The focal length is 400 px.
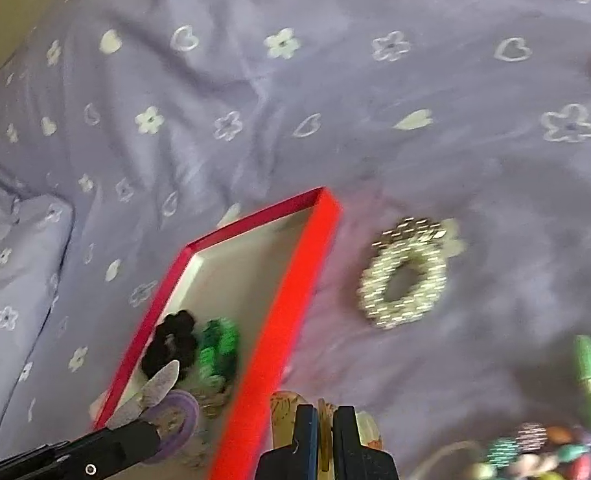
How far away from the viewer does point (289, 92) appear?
49.8 cm

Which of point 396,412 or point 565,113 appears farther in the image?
point 565,113

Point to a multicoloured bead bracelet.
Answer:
[533, 466]

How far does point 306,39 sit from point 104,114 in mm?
356

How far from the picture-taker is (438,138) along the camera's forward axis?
30.6cm

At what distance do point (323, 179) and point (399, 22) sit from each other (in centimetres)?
23.3

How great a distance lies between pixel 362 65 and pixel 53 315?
679mm

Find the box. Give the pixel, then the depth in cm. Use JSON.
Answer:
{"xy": [273, 346], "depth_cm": 24.1}

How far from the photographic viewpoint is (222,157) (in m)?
0.534

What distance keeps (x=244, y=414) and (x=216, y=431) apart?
51 mm

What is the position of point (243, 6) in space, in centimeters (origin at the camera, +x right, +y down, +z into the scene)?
(-7.2, -32.1, 47.4)

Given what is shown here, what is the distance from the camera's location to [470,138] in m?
0.284

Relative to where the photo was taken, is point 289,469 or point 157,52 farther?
point 157,52

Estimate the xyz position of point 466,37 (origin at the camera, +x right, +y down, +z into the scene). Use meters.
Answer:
(0.180, -0.234, 0.374)

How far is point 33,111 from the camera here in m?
0.636

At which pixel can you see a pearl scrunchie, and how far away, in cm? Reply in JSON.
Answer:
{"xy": [402, 274], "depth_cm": 24.1}

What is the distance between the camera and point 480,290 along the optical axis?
199mm

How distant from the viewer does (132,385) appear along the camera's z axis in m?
0.356

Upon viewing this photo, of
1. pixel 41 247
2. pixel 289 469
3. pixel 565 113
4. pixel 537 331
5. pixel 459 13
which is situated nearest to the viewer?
pixel 289 469

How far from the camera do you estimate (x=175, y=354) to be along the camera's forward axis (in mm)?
328
